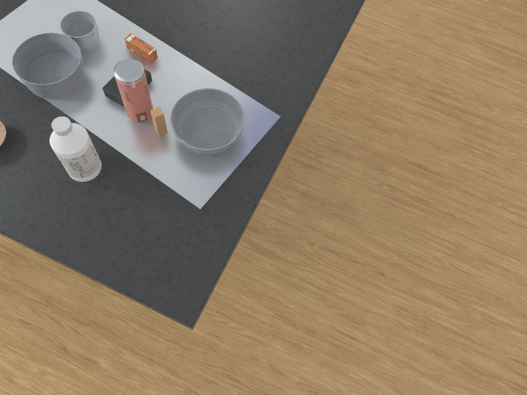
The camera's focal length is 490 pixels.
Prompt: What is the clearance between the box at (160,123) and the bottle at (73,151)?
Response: about 120 millimeters

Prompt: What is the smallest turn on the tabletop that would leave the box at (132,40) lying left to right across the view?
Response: about 36 deg

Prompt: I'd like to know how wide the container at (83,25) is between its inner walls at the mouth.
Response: about 70 millimeters

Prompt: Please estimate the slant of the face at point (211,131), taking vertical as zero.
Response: about 90 deg

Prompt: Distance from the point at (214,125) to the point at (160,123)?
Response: about 108 millimeters

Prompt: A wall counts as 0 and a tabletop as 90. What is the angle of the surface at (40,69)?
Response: about 90 deg

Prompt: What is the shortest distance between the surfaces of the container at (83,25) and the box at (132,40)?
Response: about 57 millimeters

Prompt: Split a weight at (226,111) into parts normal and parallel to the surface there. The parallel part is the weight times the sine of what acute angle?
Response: about 49 deg

